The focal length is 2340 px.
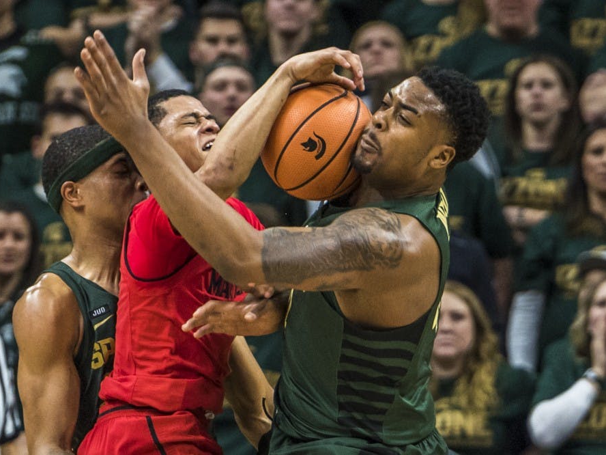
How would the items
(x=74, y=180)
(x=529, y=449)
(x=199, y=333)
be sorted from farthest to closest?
(x=529, y=449)
(x=74, y=180)
(x=199, y=333)

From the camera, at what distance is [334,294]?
706cm

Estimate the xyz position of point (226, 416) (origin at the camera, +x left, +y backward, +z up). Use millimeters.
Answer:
(389, -11967, -964)

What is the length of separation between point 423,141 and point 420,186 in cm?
22

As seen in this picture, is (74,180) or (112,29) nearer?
(74,180)

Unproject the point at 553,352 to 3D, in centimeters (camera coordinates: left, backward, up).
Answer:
(-127, -1189, -64)

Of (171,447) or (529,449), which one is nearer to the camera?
(171,447)

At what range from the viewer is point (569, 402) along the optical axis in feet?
37.4

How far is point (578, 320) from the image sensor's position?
1175 centimetres

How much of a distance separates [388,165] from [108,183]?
4.98 ft

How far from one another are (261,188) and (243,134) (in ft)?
21.5

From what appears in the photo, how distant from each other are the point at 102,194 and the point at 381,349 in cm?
164

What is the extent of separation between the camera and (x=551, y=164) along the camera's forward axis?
1354 cm

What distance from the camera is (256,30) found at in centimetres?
1623

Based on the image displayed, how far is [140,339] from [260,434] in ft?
3.93

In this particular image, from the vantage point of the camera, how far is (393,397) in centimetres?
709

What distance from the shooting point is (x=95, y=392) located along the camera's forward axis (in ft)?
26.9

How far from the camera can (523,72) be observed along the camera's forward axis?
13.8 m

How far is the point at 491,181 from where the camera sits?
13.2m

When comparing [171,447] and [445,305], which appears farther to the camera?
[445,305]

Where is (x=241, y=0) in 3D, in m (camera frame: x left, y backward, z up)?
(0.45, -16.98, 1.65)

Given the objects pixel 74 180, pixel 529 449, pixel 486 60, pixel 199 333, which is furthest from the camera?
pixel 486 60

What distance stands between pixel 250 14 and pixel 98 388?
8541mm
